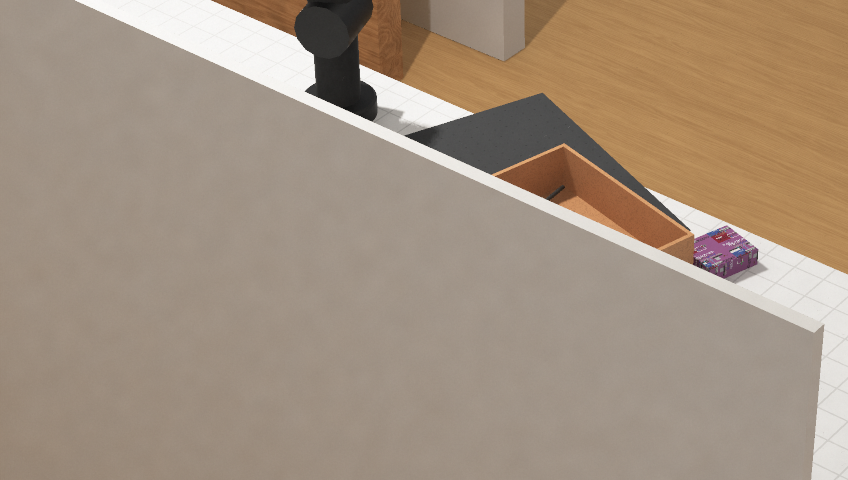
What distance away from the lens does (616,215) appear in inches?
139.05

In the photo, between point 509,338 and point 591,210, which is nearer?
point 509,338

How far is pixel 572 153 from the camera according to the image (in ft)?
11.715

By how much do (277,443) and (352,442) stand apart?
16.6 centimetres

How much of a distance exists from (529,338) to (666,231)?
2.157 feet

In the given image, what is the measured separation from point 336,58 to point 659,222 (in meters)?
0.608

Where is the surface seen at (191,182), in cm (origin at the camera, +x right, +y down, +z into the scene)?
(-30.8, -7.6, 315.0)

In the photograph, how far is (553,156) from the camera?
3582 millimetres

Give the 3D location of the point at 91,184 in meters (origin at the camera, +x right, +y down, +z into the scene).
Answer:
(-0.464, -0.077, 3.317)

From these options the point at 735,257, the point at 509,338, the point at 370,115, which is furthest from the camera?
the point at 370,115

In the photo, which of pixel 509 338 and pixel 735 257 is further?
pixel 735 257

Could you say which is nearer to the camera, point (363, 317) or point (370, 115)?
point (363, 317)

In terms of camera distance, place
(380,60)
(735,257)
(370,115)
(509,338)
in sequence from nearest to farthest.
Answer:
(509,338) < (735,257) < (370,115) < (380,60)

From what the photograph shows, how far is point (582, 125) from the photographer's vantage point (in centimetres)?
526.2

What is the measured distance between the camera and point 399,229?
2.900 meters

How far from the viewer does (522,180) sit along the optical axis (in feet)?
11.699

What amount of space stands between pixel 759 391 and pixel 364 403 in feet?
2.245

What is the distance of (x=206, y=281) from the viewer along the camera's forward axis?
10.625 feet

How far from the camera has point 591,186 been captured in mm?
3560

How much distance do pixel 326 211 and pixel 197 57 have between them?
0.257 m

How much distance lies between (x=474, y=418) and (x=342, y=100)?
0.919 metres

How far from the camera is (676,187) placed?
5055mm

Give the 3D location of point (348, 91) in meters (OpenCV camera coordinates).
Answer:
(-0.119, -0.235, 3.756)
